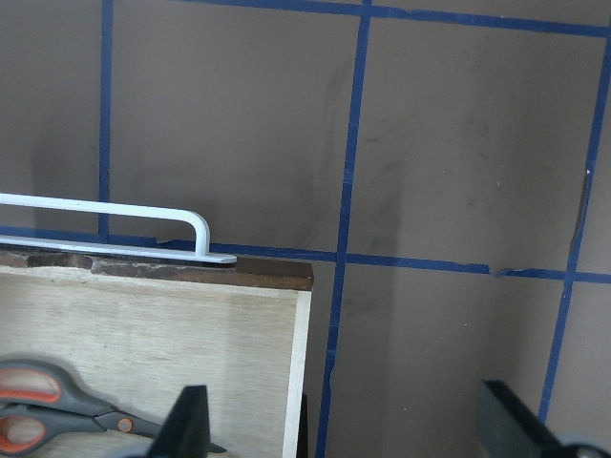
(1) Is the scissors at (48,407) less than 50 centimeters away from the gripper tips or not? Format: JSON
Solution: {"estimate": true}
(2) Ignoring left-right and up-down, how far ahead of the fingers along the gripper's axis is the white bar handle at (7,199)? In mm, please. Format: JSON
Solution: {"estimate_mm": 153}
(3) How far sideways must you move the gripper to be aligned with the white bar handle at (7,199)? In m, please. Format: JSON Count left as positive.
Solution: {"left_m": 0.221}
